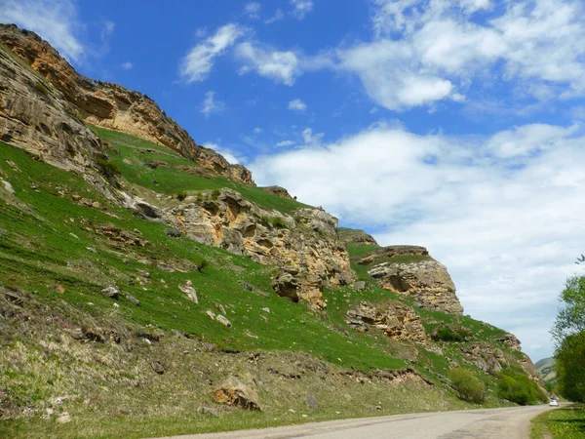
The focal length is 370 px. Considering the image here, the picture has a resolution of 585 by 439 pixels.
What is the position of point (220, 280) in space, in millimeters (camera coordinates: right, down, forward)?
(-9422, 8012, 48719)

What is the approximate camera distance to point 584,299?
2866 centimetres

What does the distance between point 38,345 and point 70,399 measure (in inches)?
116

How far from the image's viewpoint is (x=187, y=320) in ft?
98.8

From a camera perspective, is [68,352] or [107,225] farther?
[107,225]

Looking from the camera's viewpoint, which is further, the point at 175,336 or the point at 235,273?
the point at 235,273

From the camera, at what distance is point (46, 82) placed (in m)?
62.9

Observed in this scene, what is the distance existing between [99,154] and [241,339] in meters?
45.8

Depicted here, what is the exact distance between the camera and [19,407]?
13.1 meters

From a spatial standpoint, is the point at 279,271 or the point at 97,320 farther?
the point at 279,271

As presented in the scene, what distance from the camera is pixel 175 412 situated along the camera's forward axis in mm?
18703

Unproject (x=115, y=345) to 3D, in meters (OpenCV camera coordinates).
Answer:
(-9.81, 7.00, 20.53)

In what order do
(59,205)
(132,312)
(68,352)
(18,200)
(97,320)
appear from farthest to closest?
1. (59,205)
2. (18,200)
3. (132,312)
4. (97,320)
5. (68,352)

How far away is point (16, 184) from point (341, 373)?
36.3 meters

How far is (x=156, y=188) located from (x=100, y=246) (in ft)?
147

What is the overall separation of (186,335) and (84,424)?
13.2m

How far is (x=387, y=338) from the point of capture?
228 feet

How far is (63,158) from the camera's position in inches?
1882

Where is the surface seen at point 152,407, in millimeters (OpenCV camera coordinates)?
(-6856, 9197, 18156)

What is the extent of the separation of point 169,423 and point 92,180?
40.7 m

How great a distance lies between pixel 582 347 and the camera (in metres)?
29.0

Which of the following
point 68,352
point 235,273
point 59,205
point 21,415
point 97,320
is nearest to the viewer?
point 21,415

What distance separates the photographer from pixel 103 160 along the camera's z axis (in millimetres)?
58812
